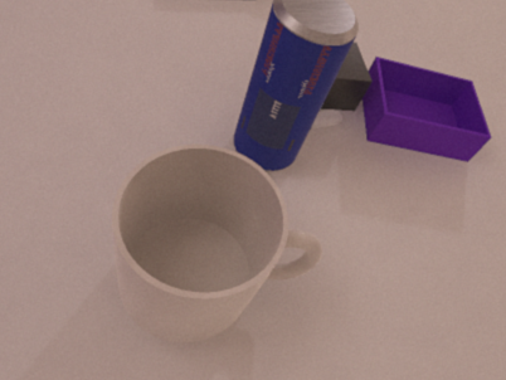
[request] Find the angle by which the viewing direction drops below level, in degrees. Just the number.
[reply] 55
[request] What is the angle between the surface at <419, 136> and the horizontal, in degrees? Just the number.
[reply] 90
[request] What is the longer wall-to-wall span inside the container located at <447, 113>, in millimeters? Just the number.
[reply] 97
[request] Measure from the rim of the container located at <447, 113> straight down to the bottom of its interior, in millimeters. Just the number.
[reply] 34
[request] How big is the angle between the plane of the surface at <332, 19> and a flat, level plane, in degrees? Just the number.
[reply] 0
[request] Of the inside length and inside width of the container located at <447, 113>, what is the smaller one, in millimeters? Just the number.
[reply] 68
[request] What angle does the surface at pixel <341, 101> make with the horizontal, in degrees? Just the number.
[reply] 90
